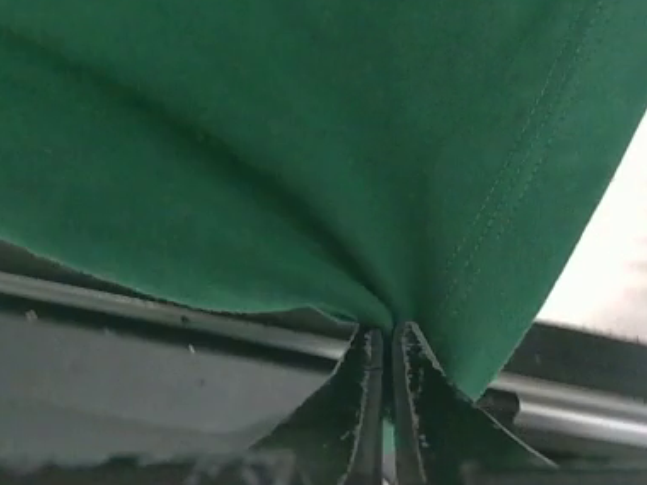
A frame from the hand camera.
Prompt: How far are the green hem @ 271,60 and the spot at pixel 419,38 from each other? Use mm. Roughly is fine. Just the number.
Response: 41

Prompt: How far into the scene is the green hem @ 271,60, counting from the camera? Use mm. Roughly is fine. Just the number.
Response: 182

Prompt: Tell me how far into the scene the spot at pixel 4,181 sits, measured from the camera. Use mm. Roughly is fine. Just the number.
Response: 189

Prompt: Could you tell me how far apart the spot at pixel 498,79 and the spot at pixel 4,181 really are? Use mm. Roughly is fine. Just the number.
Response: 138

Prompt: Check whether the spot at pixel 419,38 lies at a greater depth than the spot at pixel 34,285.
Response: Nope.

